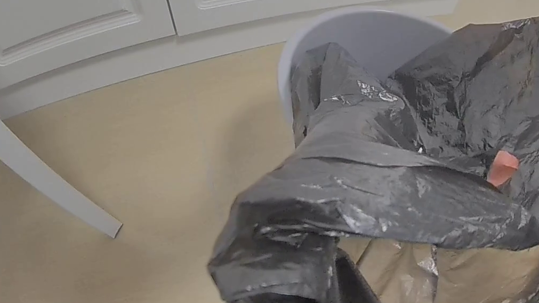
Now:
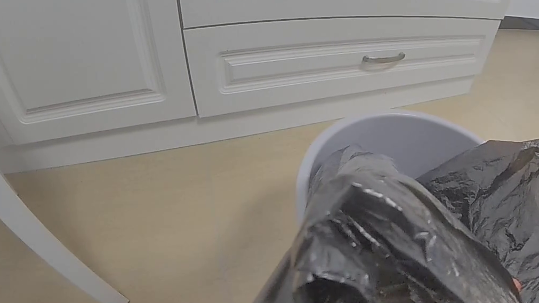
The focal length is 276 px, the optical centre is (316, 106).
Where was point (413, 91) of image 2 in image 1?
[396, 7]
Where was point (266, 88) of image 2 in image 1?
[245, 1]
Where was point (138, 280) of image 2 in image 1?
[130, 202]
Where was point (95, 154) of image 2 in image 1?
[76, 87]
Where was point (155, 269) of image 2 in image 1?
[146, 189]
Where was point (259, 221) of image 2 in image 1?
[245, 133]
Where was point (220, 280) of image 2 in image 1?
[211, 192]
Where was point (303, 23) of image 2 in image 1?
out of view
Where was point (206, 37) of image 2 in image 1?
out of view
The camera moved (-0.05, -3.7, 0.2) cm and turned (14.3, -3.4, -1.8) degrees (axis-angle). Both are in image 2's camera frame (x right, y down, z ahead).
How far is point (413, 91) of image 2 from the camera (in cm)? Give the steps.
Same point in image 1: (396, 7)
Lens distortion: too large to triangulate
Depth ≈ 71.5 cm
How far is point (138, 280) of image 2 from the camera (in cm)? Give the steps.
Same point in image 1: (130, 202)
Lens distortion: too large to triangulate
Depth ≈ 32.6 cm
